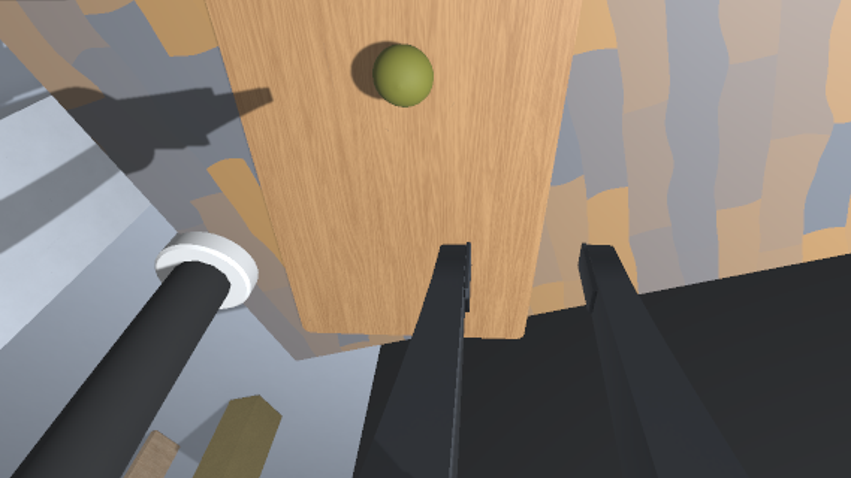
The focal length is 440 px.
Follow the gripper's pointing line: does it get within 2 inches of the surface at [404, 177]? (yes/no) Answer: no
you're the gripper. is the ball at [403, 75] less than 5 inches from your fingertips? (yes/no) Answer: no
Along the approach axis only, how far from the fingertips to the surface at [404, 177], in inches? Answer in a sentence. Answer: Depth-wise, along the approach, the surface at [404, 177] lies in front of the fingers by 9.2 inches.
